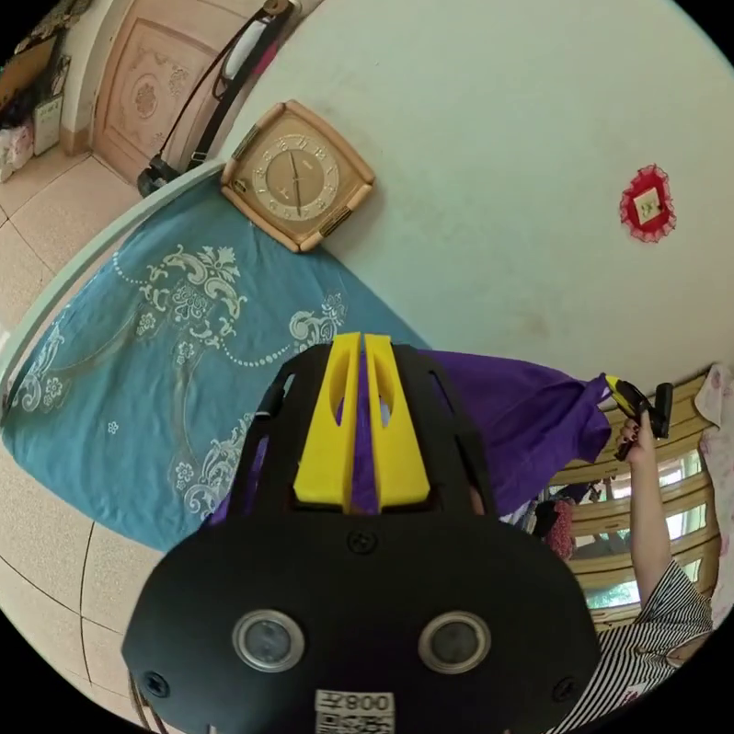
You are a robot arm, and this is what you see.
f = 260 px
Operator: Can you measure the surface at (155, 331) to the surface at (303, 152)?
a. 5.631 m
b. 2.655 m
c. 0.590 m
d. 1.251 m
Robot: c
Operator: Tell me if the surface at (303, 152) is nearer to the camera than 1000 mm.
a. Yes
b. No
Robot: a
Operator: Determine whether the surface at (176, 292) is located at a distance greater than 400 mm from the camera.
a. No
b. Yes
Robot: b
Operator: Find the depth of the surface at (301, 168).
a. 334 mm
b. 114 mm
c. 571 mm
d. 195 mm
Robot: c
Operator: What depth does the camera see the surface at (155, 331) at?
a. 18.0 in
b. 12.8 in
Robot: a
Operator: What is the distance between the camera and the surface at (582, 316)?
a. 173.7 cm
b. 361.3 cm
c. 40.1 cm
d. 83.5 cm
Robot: d
